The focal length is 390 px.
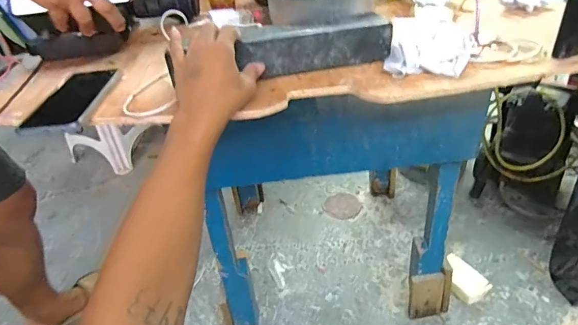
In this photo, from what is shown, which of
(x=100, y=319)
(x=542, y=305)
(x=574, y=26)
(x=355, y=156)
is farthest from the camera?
(x=542, y=305)

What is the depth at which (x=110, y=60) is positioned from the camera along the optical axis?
0.664 meters

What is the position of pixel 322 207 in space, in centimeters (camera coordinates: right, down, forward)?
(12.1, 15.8, 140.1)

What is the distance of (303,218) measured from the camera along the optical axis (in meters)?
1.365

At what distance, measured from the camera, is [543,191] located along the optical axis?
1280mm

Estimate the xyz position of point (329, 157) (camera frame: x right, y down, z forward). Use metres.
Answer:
(0.077, -0.010, 0.732)

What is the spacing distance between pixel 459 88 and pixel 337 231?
34.81 inches

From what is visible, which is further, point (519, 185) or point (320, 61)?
point (519, 185)

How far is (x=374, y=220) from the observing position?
1.337 metres

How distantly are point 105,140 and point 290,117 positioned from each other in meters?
1.222

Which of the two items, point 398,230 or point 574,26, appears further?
point 398,230

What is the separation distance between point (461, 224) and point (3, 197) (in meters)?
1.212

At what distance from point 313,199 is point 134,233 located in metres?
1.108

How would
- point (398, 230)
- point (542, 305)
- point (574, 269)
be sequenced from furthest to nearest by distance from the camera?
point (398, 230) → point (542, 305) → point (574, 269)

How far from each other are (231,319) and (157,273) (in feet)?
2.357

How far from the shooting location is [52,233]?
1.477m

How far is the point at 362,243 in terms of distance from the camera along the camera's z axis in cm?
126.2

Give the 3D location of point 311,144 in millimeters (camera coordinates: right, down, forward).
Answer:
(41, -32, 706)

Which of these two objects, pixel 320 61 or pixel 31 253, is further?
pixel 31 253

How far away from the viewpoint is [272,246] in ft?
4.238

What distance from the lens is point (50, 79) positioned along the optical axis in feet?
2.026

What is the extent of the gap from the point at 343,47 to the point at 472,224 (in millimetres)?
936

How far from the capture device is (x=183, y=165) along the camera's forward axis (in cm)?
40.0
